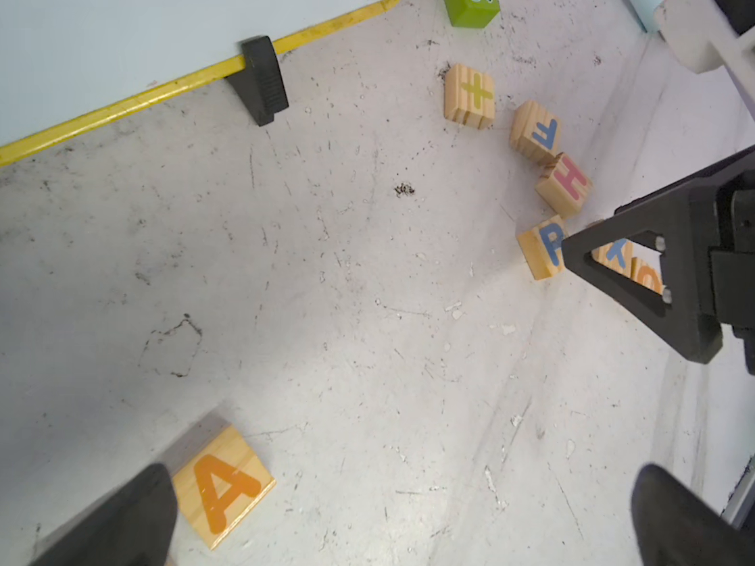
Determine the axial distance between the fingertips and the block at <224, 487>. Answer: In the gripper's forward direction, the gap from the tips to the block at <224, 487> measures 5.3 cm.
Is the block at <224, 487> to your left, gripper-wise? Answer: Yes.
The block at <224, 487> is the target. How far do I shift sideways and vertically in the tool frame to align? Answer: The alignment correction needed for the block at <224, 487> in the gripper frame is 7.1 cm to the left and 7.3 cm down.
